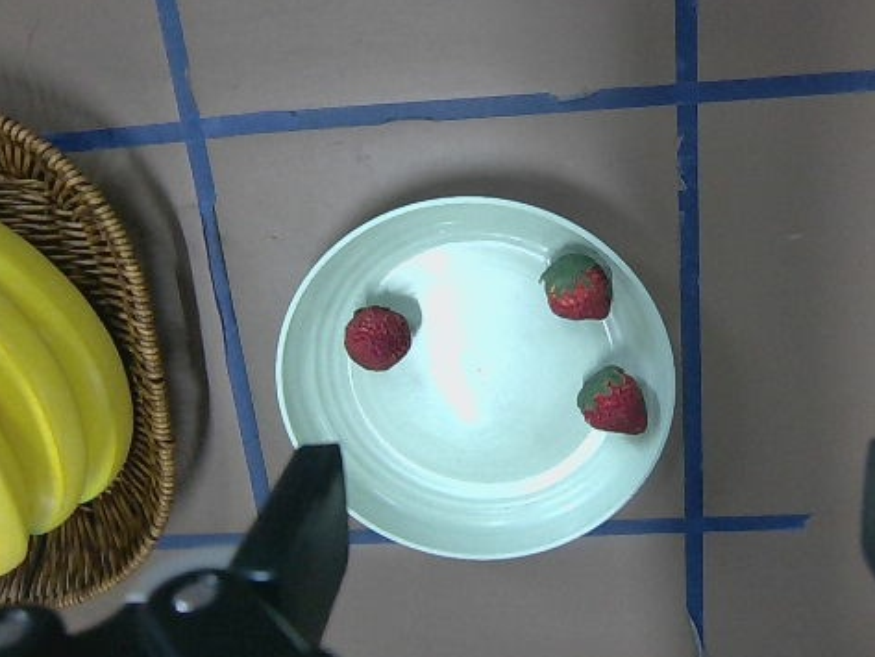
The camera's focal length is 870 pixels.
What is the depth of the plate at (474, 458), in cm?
44.0
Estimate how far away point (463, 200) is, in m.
0.398
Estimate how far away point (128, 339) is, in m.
0.427
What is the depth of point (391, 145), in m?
0.415
